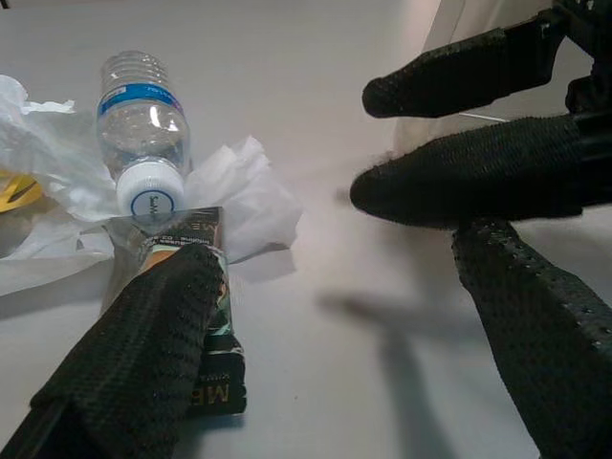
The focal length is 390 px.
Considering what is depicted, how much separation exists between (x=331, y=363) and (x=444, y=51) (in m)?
0.134

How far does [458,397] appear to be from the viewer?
5.97 inches

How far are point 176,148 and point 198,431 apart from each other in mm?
144

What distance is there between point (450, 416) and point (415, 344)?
0.030 m

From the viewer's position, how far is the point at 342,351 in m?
0.161

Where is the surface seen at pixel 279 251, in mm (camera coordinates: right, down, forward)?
(-15, 10, 197)

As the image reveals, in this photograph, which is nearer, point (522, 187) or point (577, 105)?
point (522, 187)

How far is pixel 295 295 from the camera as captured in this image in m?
0.179

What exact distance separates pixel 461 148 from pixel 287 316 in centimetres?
10.3

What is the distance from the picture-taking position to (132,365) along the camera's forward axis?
60 mm

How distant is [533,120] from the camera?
9.8 centimetres

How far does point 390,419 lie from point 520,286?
0.090 m

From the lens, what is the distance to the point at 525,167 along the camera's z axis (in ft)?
0.305

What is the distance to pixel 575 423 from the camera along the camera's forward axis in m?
0.061

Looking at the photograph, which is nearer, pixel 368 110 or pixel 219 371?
pixel 219 371

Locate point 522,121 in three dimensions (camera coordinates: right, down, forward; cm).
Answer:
(5.4, -2.8, 9.9)

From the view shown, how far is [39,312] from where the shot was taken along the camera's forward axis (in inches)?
6.33

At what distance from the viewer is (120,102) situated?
0.686 ft

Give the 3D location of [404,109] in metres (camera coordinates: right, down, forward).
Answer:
(0.042, -0.055, 0.173)

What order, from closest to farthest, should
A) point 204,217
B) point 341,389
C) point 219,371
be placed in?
1. point 219,371
2. point 341,389
3. point 204,217

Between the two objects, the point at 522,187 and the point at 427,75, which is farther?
the point at 427,75

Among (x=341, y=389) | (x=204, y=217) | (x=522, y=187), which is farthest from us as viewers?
(x=204, y=217)

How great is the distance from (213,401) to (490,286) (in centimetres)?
8.5
